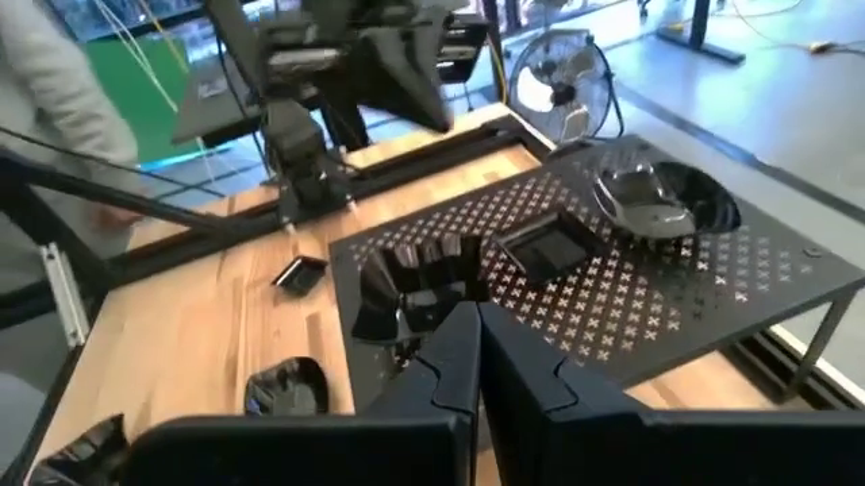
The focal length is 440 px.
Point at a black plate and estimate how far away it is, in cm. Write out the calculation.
Position in the image: (548, 243)
Opposite edges: (516, 264), (583, 224)
Size in the image = √((583 - 516)² + (264 - 224)²) = 78 px
Actual size ≈ 6.1 cm
Distance = focal length × actual size / size in the image = 440 × 6.1 / 78 = 34.4 cm
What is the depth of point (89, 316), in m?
0.651
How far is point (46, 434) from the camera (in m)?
0.502
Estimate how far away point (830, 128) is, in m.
2.051
